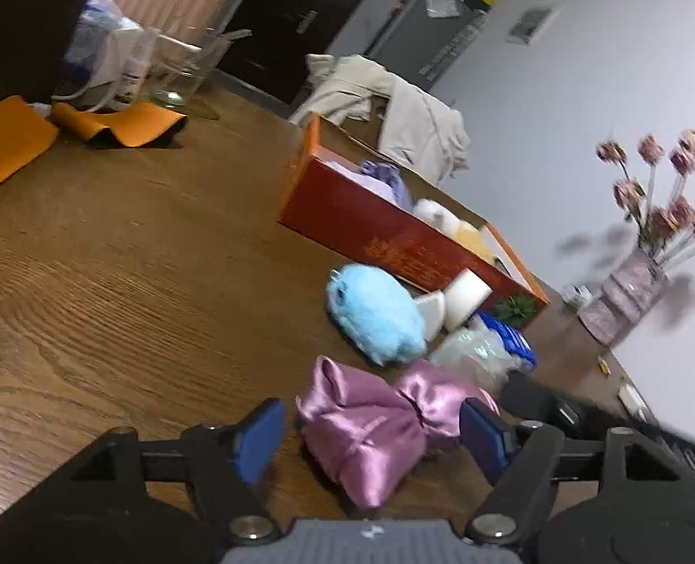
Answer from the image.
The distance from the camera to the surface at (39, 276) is 7.1 inches.
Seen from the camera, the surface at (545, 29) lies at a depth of 72.1 inches.
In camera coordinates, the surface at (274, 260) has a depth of 13.1 inches.
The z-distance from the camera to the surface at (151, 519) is 2.2 inches.
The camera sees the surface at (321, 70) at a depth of 47.0 inches.
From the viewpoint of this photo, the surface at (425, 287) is 17.2 inches away.
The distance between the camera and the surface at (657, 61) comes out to 41.1 inches.
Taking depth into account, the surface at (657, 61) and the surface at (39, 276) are 69.2 inches apart.
